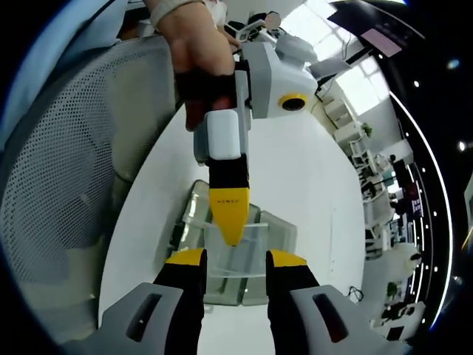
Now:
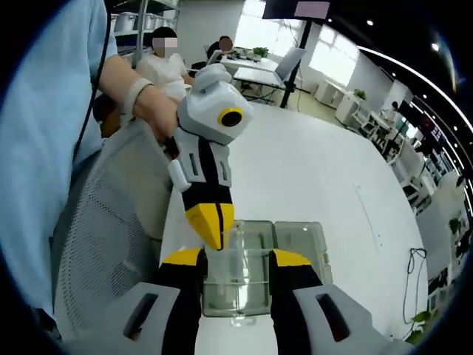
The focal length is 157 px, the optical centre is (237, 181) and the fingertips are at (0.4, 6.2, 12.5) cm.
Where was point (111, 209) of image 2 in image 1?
[87, 128]
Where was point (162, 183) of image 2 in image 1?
[156, 120]
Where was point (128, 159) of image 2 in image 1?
[131, 76]
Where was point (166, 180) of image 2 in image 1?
[161, 119]
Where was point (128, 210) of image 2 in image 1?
[105, 136]
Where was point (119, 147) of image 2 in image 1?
[127, 57]
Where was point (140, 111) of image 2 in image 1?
[170, 23]
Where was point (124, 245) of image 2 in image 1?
[86, 175]
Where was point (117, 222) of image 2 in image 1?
[87, 145]
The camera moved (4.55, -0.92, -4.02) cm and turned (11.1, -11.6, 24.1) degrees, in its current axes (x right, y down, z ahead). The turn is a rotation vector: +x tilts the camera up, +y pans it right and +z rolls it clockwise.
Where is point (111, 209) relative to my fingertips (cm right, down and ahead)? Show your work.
In image 1: (87, 128)
Lens distortion: too large to triangulate
Estimated depth ≈ 18.8 cm
Right of the camera ≈ -20.1 cm
Down from the camera ≈ 4.6 cm
From the fingertips = (right, down, depth) - fingertips = (-20.1, 4.6, 18.8) - (0.4, 6.2, 12.5) = (-20.5, -1.6, 6.3) cm
Between the fingers? no
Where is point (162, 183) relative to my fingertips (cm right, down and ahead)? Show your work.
In image 1: (156, 120)
Lens distortion: too large to triangulate
Estimated depth ≈ 31.1 cm
Right of the camera ≈ -16.0 cm
Down from the camera ≈ 0.4 cm
From the fingertips = (right, down, depth) - fingertips = (-16.0, 0.4, 31.1) - (0.4, 6.2, 12.5) = (-16.4, -5.8, 18.6) cm
Between the fingers? no
